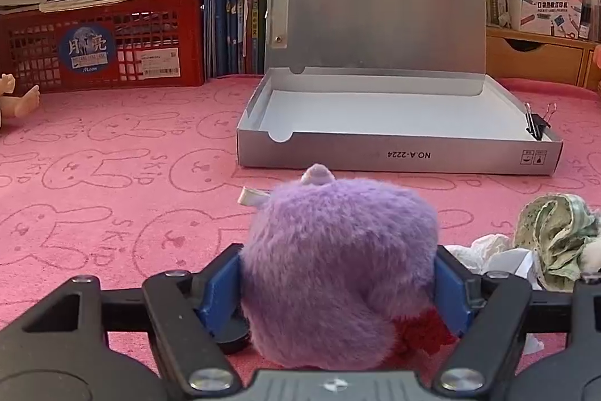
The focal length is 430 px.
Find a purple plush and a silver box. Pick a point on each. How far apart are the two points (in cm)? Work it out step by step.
Purple plush: at (336, 257), depth ≈ 12.8 cm
Silver box: at (374, 80), depth ≈ 55.1 cm
Offset across the image ≈ 13.8 cm
Depth offset = 55.1 - 12.8 = 42.3 cm
Straight-line distance = √(offset across the image² + depth offset²) = √(13.8² + 42.3²) = 44.5 cm
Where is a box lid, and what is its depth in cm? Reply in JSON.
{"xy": [345, 5], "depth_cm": 57.1}
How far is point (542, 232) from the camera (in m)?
0.240
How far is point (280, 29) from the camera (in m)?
0.564
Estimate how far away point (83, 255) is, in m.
0.243
